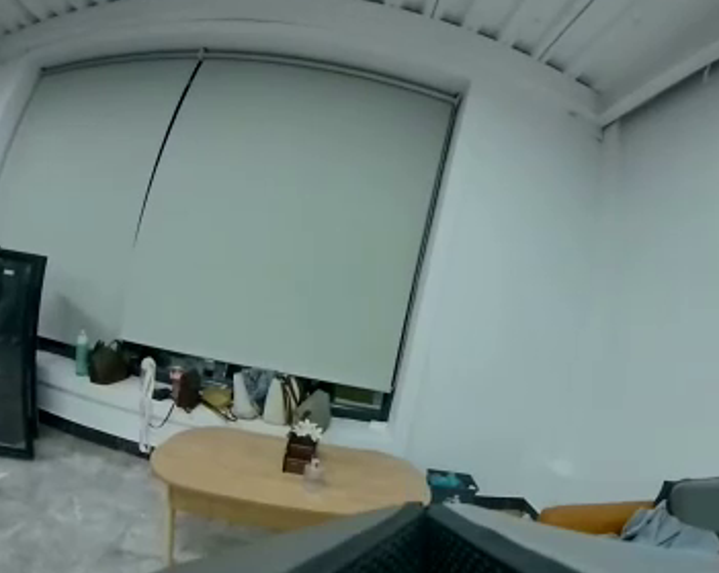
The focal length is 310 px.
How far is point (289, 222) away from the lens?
1.85 meters

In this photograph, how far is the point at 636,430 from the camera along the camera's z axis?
1.04 metres

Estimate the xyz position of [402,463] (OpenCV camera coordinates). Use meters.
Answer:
(0.162, 0.748, 1.163)

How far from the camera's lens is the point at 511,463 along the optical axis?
1.52 meters

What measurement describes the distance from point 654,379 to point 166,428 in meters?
2.58

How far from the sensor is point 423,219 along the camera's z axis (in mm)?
1897

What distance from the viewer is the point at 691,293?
982 mm

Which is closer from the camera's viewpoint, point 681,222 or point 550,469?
point 681,222

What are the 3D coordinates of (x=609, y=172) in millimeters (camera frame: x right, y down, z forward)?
(1654, -888, 1723)

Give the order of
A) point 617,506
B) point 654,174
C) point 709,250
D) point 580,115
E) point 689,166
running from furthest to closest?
point 580,115 → point 654,174 → point 689,166 → point 709,250 → point 617,506

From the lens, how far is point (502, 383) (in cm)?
158.1

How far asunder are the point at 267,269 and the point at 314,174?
61.7 centimetres

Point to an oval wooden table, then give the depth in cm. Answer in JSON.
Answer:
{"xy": [265, 479], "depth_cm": 88.4}

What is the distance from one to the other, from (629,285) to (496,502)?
1.57 metres

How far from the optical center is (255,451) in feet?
3.52

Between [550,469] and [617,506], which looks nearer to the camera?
[617,506]

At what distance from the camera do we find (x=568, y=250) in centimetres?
170.6

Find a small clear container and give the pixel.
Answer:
[314, 471]

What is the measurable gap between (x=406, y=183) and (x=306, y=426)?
1504 mm
